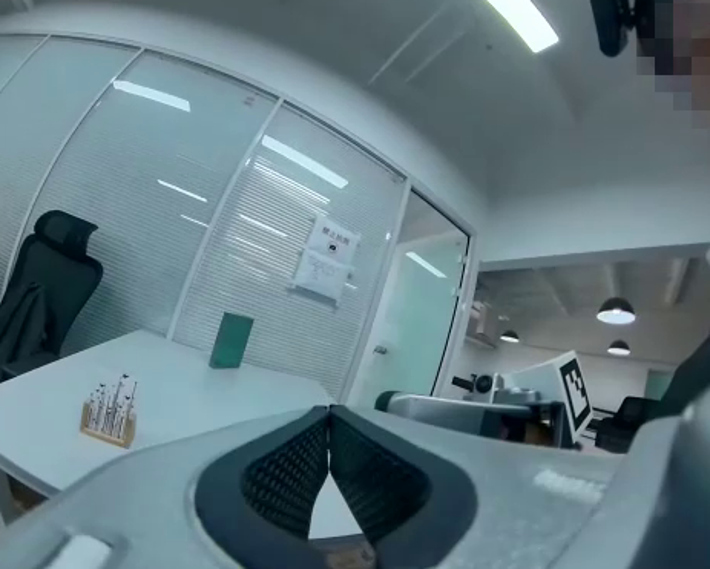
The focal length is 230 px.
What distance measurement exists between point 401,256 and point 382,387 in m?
1.003

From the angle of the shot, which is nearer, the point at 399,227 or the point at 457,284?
the point at 399,227

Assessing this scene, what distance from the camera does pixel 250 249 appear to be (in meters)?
1.199

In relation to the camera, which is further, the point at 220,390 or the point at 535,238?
the point at 535,238

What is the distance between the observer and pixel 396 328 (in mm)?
1722

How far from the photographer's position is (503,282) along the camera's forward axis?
4.639 m

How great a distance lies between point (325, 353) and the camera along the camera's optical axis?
1.394m

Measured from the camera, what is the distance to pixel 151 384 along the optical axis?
0.503 metres

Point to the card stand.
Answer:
[109, 414]

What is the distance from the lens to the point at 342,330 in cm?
146.0

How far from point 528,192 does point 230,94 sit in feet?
9.095

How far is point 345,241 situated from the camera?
149.2 centimetres

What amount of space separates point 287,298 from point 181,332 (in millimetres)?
607

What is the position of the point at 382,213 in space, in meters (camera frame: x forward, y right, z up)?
(1.671, 0.206, 0.518)

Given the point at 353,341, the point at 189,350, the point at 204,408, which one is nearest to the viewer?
the point at 204,408

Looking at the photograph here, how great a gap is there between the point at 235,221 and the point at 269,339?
0.692 m

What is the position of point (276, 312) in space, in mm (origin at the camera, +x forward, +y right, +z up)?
(1255, -442, -156)

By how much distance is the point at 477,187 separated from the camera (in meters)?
2.343
